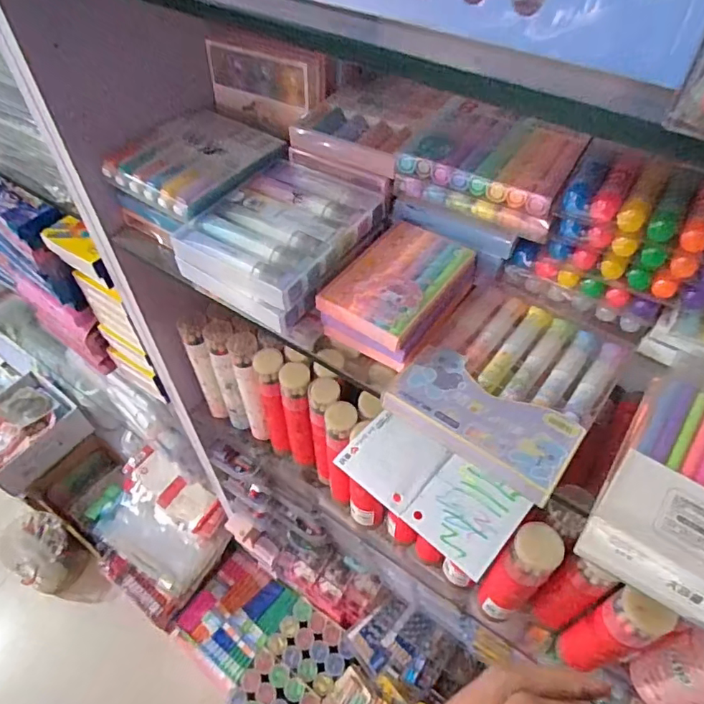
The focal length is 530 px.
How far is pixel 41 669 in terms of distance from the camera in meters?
1.296

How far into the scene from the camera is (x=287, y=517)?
932 millimetres

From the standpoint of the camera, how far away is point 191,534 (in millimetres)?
1119

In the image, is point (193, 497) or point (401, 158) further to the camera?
point (193, 497)

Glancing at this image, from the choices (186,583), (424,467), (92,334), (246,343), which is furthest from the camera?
(186,583)

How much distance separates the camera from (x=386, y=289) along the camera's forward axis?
0.405 meters

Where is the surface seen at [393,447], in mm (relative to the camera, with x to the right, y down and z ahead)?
(39, 91, 504)

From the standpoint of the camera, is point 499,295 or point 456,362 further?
point 499,295

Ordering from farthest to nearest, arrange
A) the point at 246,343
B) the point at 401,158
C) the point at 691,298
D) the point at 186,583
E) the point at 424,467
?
the point at 186,583, the point at 246,343, the point at 424,467, the point at 401,158, the point at 691,298

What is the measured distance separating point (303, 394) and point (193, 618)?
829 millimetres

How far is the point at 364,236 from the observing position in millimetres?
455

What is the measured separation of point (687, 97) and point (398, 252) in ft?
0.925

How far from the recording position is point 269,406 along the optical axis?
640mm

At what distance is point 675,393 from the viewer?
1.201 ft

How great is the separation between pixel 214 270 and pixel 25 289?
55.7 cm

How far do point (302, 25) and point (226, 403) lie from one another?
1.730ft

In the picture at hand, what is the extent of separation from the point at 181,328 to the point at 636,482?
0.493 m

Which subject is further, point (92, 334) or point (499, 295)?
point (92, 334)

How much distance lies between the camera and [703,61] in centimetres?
15.9

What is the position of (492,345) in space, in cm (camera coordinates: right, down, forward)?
(10.8, -0.5, 41.1)

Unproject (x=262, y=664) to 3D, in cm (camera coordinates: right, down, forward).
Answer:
(-18.2, 63.0, 107.3)

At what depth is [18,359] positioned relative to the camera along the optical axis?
66.54 inches

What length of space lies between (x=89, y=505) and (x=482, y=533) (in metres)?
1.299
